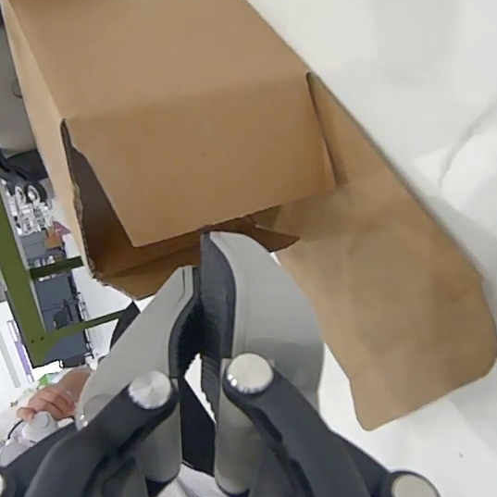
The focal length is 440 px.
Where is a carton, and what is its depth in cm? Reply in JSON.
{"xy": [174, 116], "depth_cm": 12.3}
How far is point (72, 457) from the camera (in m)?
0.070
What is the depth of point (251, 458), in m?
0.084
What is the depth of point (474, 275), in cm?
10.6
